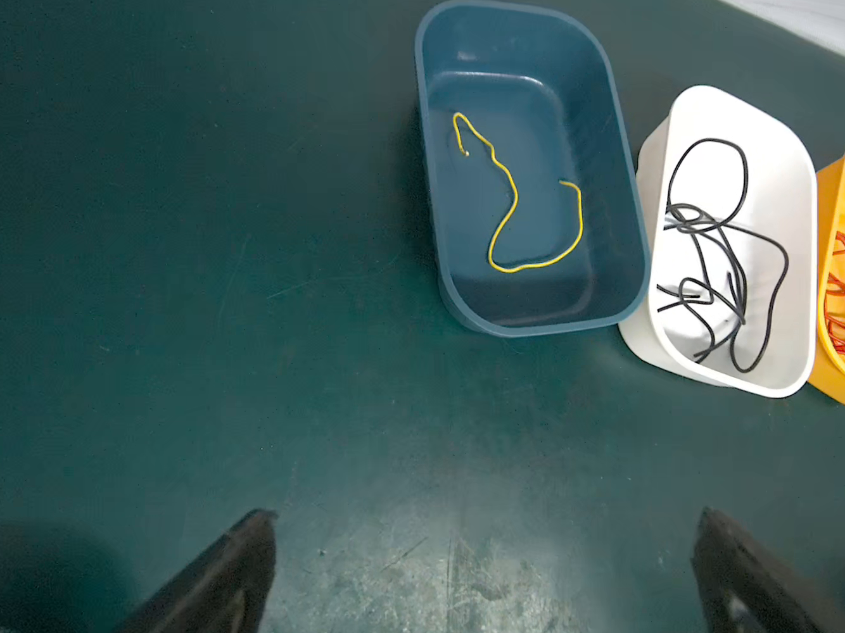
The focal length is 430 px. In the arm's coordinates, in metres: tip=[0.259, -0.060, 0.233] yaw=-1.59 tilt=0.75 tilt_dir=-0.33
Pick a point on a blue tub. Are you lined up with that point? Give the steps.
Blue tub: pixel (512, 65)
Where the gripper would land if lowered straight down: (387, 448)
Offset right in the picture ≈ 0.093 m
Offset up in the picture ≈ 0.307 m
Picture right, in the arm's axes = (cos(yaw), sin(yaw)) = (cos(-1.59), sin(-1.59)) = (-0.019, -1.000)
Picture up, in the arm's axes = (-sin(yaw), cos(yaw)) = (1.000, -0.019)
Move = offset right * picture right + offset up * picture up = 0.093 * (-0.019, -1.000) + 0.307 * (1.000, -0.019) = (0.305, -0.099) m
Target = tip + move = (0.259, -0.060) + (0.305, -0.099) = (0.564, -0.159) m
Distance to move = sqrt(0.305^2 + (-0.099)^2) = 0.321 m
Lined up (within 0.02 m)? 0.321 >= 0.02, so no
